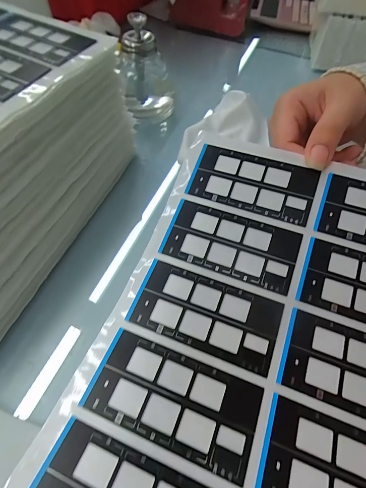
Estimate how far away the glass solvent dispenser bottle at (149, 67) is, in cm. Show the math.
Edges: (128, 14), (159, 123)
True span ≈ 13.1 cm
Apparent span = √((159 − 128)² + (123 − 14)²) = 113 px
Focal length ≈ 290 px
Distance from the camera = focal length × true span ÷ apparent span = 290 × 13.1 ÷ 113 = 33.6 cm
